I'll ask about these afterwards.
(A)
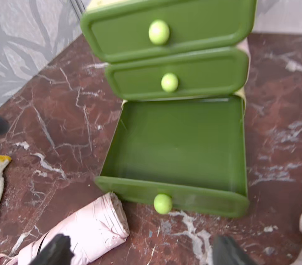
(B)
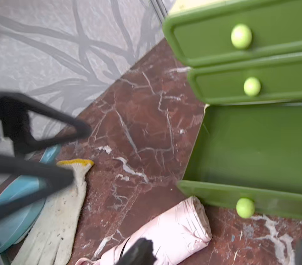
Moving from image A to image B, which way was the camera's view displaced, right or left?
Left
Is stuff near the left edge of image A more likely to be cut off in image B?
No
